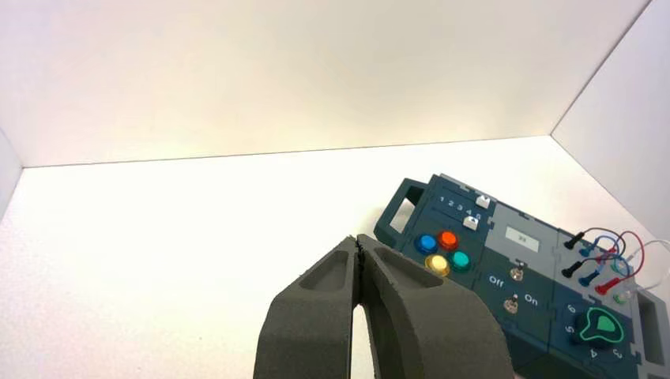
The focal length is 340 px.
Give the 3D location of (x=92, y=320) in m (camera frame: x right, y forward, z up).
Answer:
(-0.296, 0.417, -0.159)

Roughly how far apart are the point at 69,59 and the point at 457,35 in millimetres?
605

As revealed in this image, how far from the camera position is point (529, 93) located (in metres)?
0.755

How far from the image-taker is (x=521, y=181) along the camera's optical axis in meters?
0.730

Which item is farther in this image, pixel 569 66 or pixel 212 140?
pixel 569 66

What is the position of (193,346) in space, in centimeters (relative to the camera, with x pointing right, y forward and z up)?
(-17.0, 41.4, -18.9)

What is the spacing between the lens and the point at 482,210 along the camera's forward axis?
52.5 cm

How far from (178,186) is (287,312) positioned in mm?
564

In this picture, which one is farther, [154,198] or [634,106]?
[634,106]

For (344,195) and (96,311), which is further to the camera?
(344,195)

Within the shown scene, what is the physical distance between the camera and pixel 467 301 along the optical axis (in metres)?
0.080

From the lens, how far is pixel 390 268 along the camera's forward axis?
0.103 metres

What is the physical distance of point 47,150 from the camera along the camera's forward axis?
548 mm

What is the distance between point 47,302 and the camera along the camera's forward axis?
0.424m

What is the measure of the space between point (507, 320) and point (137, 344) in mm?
443

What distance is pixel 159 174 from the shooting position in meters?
0.594

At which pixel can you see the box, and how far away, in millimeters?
(546,253), 488 millimeters

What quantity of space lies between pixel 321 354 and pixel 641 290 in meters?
0.596
